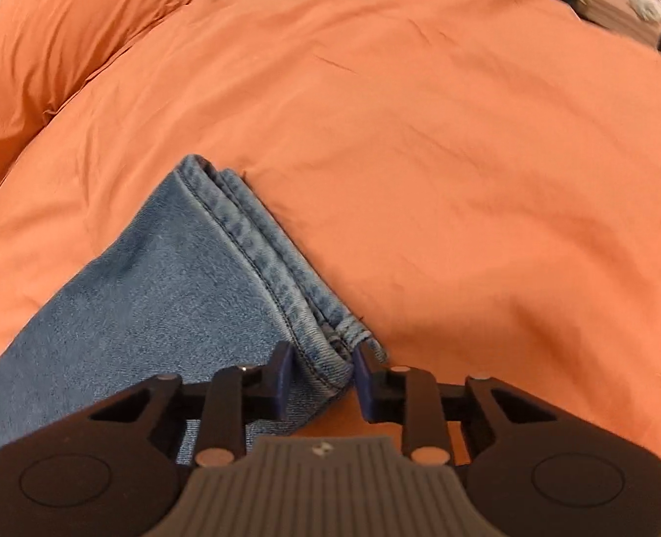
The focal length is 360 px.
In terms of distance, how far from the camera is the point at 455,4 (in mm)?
242

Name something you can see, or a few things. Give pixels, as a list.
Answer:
- jeans (158, 287)

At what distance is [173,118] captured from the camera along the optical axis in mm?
279

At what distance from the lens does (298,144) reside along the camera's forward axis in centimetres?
22.3

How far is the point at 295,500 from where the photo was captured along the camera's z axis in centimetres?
4.6

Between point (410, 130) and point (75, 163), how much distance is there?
36.0 centimetres

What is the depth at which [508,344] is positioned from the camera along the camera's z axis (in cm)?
14.1

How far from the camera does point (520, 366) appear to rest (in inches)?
5.33

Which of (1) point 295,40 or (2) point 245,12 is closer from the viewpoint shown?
(1) point 295,40

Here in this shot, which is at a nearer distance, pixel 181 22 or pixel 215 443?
pixel 215 443

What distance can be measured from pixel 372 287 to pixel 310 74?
18.0 centimetres

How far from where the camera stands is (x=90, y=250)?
0.25 meters

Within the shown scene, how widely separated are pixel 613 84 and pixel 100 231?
0.41 m

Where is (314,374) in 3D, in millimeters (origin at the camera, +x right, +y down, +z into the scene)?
(-6, 40, 133)

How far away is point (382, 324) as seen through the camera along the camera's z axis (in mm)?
161

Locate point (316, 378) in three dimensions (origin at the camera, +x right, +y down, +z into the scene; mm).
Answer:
(-5, 41, 133)

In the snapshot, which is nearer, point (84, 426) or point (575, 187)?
point (84, 426)

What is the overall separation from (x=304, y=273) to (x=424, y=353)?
0.06 m
